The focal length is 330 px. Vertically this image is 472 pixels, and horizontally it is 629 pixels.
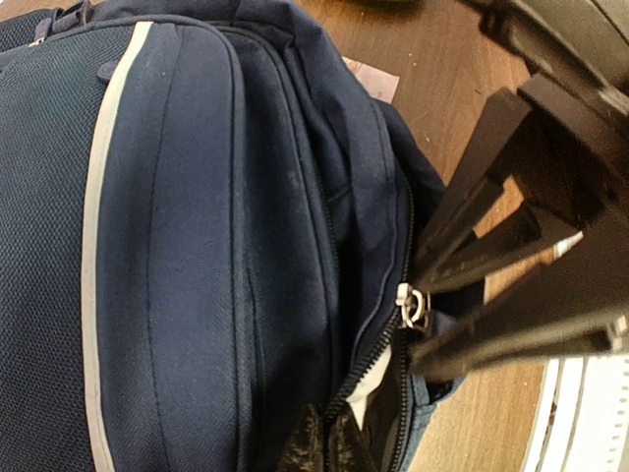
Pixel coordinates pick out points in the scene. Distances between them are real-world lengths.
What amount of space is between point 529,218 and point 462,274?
0.04 meters

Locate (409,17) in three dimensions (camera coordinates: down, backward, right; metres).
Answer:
(-0.221, -0.260, 0.084)

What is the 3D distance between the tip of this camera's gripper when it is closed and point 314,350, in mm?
24

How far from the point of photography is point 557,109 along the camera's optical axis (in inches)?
2.62

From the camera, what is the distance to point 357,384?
0.09m

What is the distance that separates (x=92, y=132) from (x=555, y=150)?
170mm

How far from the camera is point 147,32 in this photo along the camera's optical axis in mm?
129

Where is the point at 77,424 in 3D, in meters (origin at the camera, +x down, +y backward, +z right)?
(0.061, -0.080, -0.084)

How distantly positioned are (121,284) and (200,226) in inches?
1.38

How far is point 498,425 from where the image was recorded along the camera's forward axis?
174mm

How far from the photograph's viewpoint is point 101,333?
9.2cm

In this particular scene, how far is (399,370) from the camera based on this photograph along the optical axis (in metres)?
0.10

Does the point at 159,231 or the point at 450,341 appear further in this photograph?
the point at 159,231

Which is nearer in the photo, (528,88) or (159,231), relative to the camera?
(528,88)

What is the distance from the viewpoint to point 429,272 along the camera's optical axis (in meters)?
0.11

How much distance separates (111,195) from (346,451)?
113 millimetres

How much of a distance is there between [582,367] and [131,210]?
0.995 feet

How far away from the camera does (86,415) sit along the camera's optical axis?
3.23 inches

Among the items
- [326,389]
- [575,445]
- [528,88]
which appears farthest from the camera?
[575,445]

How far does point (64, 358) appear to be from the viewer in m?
0.09

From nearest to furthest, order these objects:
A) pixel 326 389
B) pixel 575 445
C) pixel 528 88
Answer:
pixel 528 88
pixel 326 389
pixel 575 445

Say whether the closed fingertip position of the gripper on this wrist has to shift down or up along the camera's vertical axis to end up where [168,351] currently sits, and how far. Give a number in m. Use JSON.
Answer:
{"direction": "up", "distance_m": 0.019}

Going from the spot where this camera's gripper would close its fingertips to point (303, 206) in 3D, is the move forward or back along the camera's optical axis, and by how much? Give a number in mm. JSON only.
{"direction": "forward", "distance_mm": 24}

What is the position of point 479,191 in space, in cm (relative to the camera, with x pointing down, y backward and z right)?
(-1.6, -8.8, 4.5)

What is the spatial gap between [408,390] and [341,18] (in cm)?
28.9

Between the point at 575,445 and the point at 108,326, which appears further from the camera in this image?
the point at 575,445

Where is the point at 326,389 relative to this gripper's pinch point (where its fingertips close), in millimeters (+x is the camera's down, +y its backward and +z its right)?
(-4, -12, 0)
